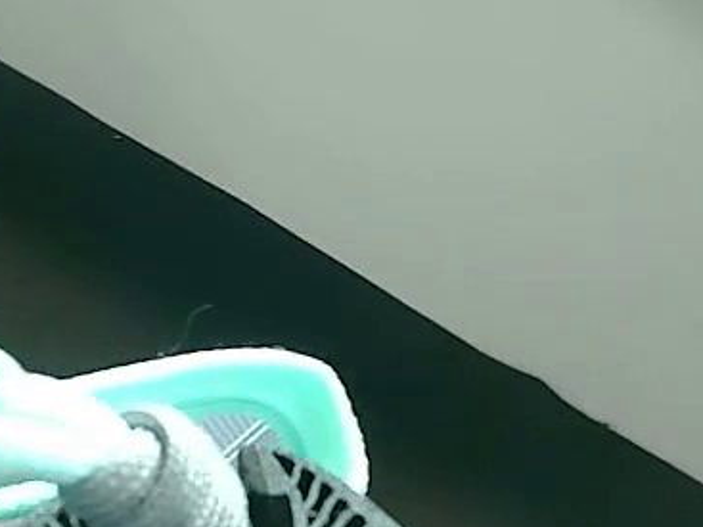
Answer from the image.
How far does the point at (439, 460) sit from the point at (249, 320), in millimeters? 119 millimetres
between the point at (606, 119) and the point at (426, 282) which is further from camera the point at (426, 282)
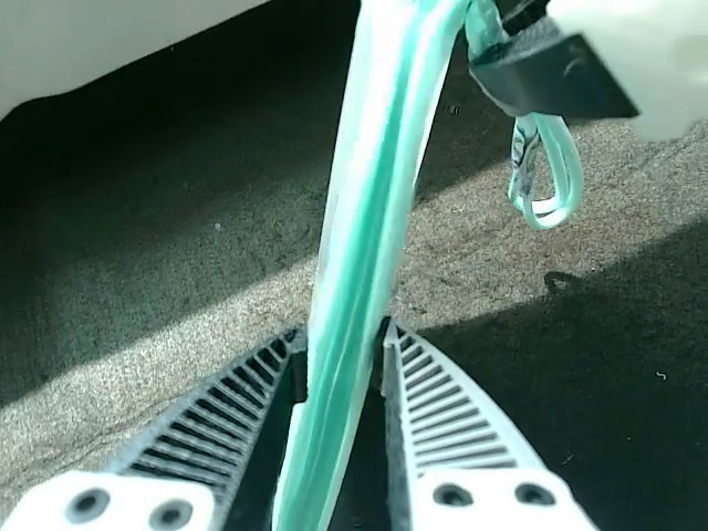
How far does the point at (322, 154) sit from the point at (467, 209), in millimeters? 117 millimetres
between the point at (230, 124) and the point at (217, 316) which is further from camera the point at (230, 124)
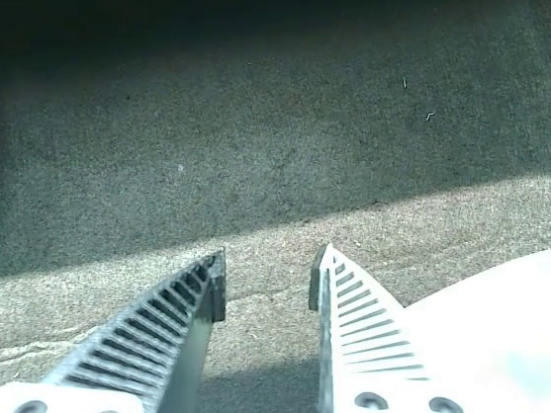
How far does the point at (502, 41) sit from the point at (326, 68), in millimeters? 146 millimetres
